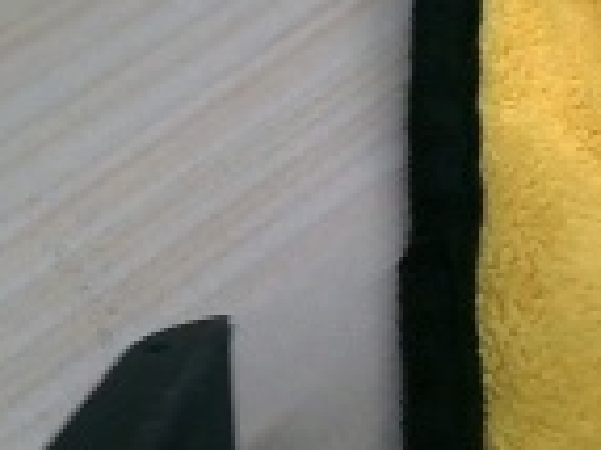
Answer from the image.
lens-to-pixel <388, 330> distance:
12 cm
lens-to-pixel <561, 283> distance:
12 cm
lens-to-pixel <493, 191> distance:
12 cm
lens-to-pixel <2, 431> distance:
11 cm
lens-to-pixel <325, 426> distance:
11 cm
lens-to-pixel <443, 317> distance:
12 cm
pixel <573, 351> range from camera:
11 cm
